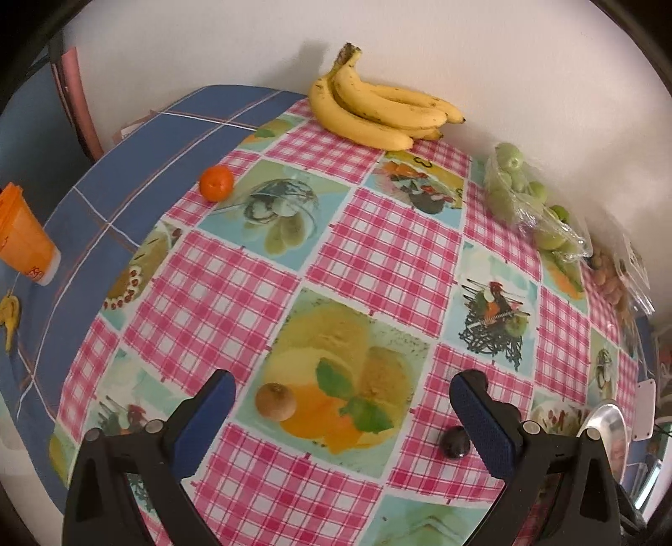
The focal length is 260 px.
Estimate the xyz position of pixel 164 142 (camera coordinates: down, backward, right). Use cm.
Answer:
(-23.1, -27.0, -26.5)

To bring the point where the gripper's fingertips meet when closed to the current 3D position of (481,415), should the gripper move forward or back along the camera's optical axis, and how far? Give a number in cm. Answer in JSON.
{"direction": "back", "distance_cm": 5.3}

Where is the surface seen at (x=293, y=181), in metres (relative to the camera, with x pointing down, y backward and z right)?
(-0.121, -0.250, -0.049)

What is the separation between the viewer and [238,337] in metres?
0.180

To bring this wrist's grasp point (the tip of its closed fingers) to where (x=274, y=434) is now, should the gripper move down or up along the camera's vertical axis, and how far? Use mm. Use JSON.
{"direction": "down", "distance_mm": 61}

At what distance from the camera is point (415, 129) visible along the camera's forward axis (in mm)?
282

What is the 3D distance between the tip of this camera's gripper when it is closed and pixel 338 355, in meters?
0.056

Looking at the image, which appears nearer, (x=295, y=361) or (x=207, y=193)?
(x=295, y=361)

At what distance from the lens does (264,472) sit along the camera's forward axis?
143 mm

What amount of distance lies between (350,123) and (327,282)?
0.725 feet

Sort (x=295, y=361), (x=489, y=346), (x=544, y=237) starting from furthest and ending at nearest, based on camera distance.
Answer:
(x=544, y=237) → (x=489, y=346) → (x=295, y=361)

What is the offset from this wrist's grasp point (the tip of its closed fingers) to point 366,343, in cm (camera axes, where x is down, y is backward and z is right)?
(0.2, -6.1, 1.9)

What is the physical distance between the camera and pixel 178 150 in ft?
0.860

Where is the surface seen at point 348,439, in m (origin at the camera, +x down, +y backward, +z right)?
(0.101, -0.161, 0.006)

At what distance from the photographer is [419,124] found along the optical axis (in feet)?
0.850

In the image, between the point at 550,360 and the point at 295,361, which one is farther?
the point at 550,360

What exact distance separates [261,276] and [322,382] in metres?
0.097

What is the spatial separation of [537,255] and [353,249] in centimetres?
24.9

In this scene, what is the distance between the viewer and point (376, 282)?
0.214 meters

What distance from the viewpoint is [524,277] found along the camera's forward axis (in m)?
0.242

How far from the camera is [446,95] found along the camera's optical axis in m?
0.273

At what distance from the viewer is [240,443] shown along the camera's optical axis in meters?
0.149

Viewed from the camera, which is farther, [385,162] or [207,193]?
[385,162]

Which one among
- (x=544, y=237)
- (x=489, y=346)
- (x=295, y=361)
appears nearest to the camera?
(x=295, y=361)

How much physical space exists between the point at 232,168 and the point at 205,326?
0.185 metres

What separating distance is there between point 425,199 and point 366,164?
0.080 meters

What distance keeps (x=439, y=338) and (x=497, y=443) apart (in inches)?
5.56
